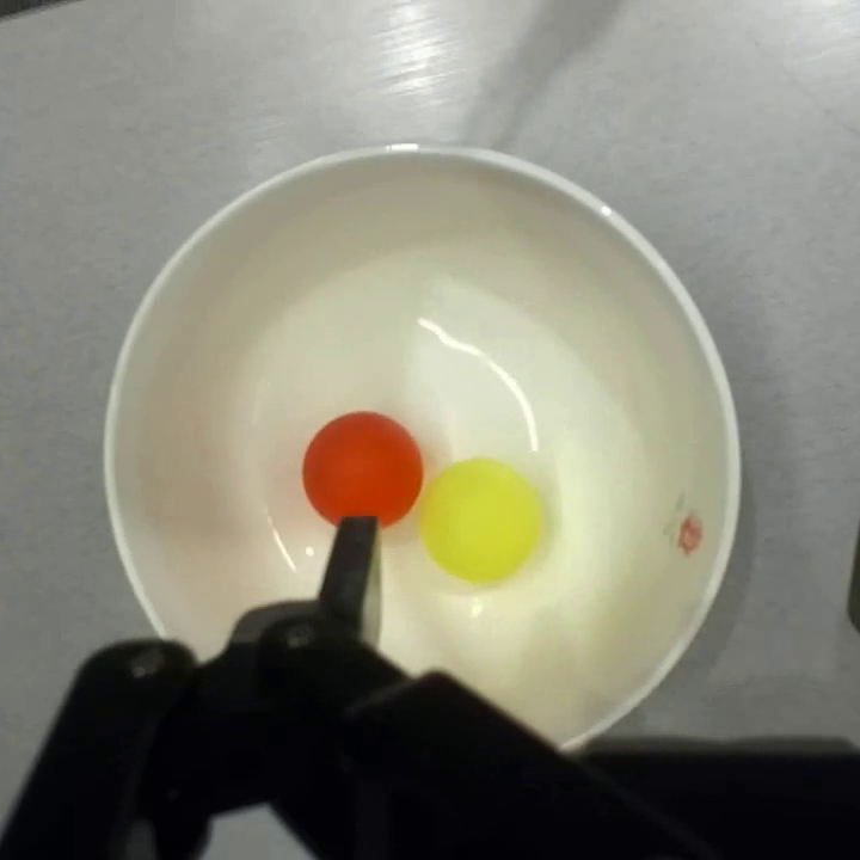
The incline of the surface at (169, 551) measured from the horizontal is 69°.
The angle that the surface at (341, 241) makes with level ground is 68°.
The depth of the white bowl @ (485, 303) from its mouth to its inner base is 6.7 centimetres.
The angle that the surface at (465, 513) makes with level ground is 9°.
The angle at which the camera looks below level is 78°.
